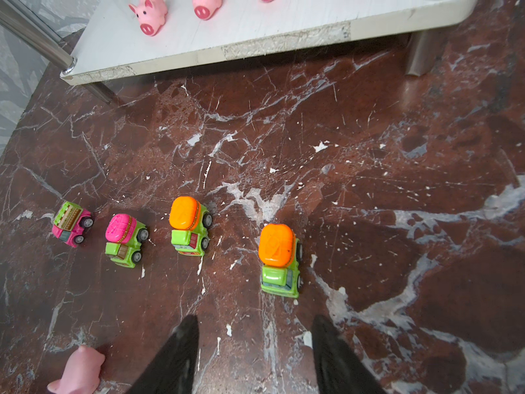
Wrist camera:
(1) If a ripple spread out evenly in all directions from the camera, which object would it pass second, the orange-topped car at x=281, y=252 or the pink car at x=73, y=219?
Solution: The pink car
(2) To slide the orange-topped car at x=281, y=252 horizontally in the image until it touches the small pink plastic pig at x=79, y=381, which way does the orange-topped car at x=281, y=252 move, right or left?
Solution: Left
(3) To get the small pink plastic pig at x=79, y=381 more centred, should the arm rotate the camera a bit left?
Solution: Yes
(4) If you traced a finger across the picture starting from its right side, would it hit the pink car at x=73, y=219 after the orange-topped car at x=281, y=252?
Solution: Yes
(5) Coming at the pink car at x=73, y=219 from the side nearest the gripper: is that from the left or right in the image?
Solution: Right
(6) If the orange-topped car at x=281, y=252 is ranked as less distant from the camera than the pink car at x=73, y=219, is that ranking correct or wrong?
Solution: Correct
